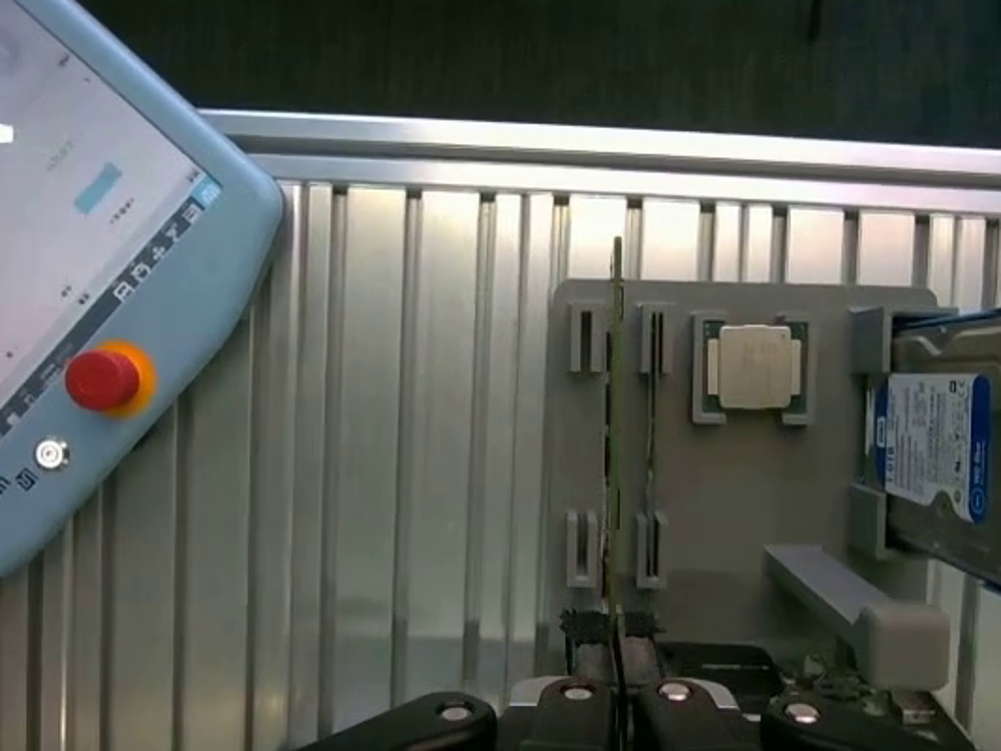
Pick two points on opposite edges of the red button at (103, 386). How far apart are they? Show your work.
Real size ≈ 2.7 cm
Edges: (103, 352), (103, 410)
Apparent size = 410 - 352 = 58 px
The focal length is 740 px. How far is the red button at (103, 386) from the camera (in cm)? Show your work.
Distance = focal length · real size / apparent size = 740 · 2.7 / 58 = 34.4 cm
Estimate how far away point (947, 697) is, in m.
0.416
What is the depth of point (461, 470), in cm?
40.4
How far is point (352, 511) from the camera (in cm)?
40.2
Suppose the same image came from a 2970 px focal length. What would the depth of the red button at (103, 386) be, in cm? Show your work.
Distance = focal length · real size / apparent size = 2970 · 2.7 / 58 = 138.3 cm
